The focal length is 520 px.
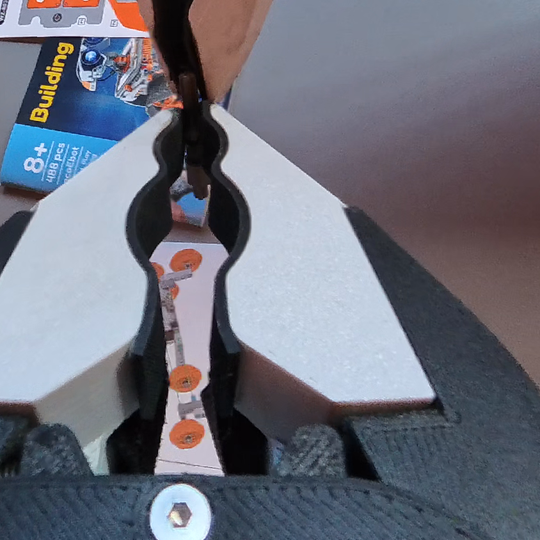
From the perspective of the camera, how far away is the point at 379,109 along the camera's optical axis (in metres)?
0.258

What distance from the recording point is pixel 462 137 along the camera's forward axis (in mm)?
254

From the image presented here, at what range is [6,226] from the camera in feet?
0.284

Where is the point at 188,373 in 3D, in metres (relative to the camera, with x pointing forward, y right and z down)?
(0.265, -0.042, 0.047)

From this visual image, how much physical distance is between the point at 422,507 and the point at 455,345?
0.083 feet

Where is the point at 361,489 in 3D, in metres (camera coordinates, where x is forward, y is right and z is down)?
(0.060, 0.008, 0.021)

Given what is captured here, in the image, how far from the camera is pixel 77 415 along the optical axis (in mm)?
70

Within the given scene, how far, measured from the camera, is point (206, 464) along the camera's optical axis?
26.2cm

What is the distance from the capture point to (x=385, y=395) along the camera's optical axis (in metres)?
0.072

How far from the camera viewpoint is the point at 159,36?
0.406 ft

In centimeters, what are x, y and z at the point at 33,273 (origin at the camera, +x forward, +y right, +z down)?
(8.0, -3.8, 0.0)

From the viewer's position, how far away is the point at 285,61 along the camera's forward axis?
0.263 metres

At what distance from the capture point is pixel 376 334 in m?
0.079
